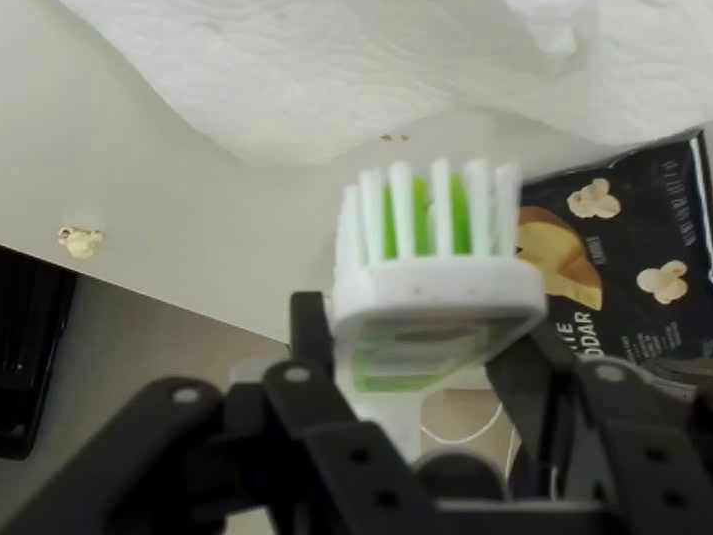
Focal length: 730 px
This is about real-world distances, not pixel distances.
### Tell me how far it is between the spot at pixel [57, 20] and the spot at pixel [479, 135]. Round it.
roughly 17 centimetres

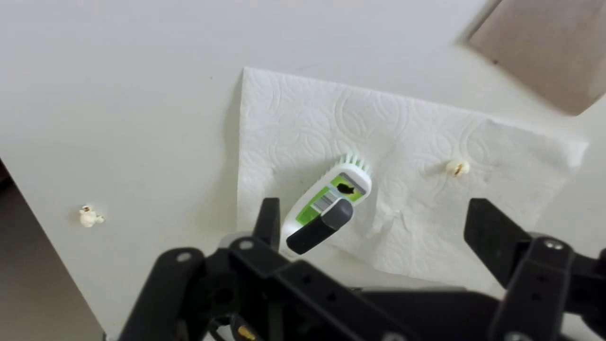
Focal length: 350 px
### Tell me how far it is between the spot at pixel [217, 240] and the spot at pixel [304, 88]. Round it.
roughly 22 centimetres

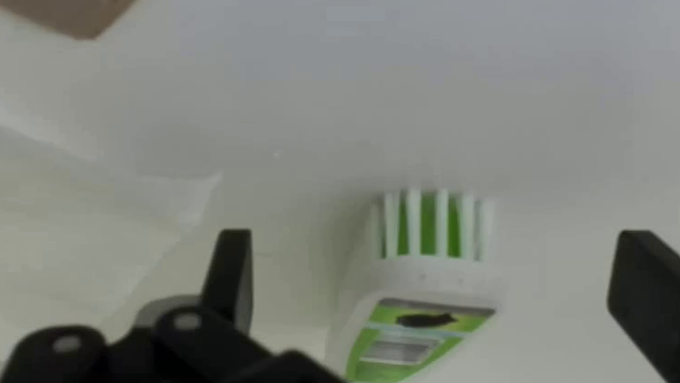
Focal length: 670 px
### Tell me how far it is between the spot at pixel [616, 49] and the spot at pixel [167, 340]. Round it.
roughly 10 centimetres

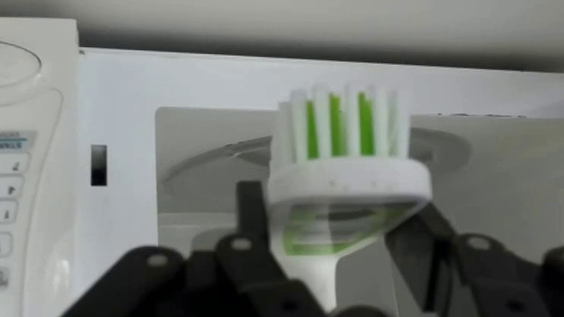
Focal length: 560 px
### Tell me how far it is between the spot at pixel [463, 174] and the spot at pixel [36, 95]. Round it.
roughly 44 centimetres

